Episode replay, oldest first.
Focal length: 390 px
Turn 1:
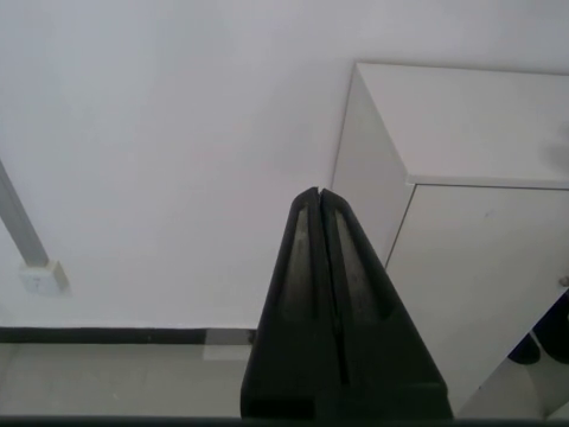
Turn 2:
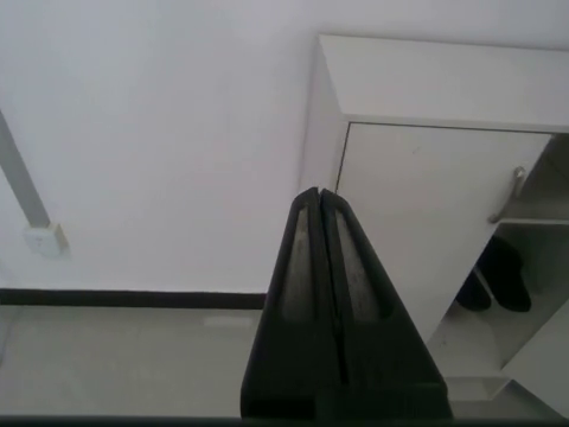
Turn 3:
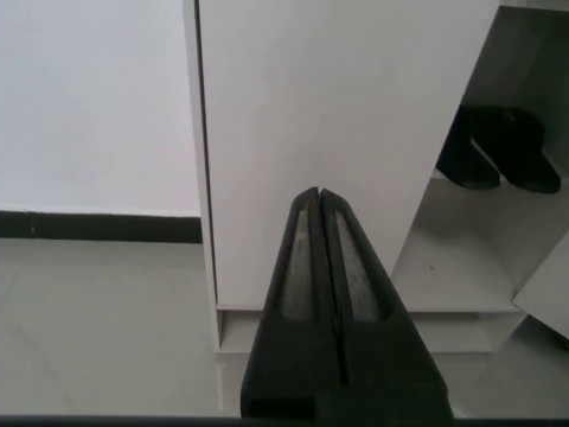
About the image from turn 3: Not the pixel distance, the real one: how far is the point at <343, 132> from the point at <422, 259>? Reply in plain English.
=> Just about 43.0cm.
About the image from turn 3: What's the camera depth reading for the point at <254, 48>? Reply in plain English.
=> Close to 36.3cm.
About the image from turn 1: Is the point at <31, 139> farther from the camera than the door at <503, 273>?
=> yes
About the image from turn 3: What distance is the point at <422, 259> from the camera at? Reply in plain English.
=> Close to 76.0cm.
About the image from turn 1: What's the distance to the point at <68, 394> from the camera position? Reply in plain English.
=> The camera is 100.3cm from the point at <68, 394>.
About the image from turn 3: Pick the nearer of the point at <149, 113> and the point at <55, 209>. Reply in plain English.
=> Closer: the point at <149, 113>
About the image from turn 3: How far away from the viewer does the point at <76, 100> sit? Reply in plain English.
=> The depth is 70.3cm.
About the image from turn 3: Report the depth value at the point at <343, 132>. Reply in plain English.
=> I'd say 42.9cm.
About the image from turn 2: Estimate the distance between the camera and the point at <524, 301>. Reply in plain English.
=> Close to 86.3cm.
